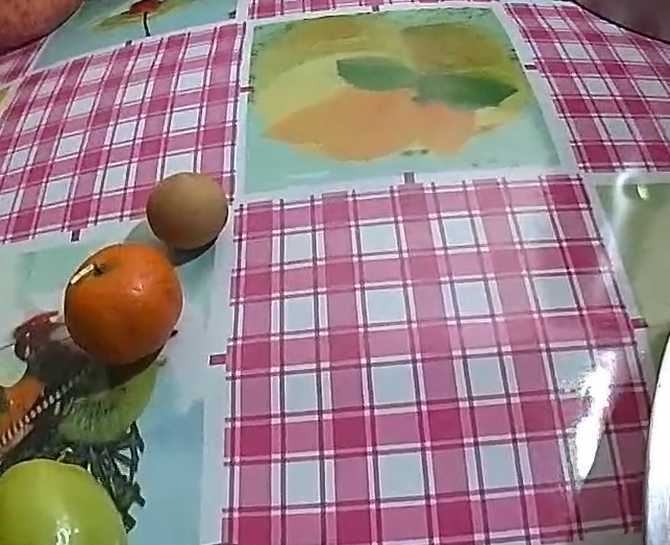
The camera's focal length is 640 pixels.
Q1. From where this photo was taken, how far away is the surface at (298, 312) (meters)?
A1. 0.193 meters

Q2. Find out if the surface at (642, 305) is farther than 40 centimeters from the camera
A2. No

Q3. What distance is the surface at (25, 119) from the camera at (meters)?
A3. 0.276 meters

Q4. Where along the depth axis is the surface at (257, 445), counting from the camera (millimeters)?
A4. 170 millimeters

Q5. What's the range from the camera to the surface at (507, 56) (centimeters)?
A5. 25.7 centimeters

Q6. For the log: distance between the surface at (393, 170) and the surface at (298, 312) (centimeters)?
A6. 6.5 centimeters

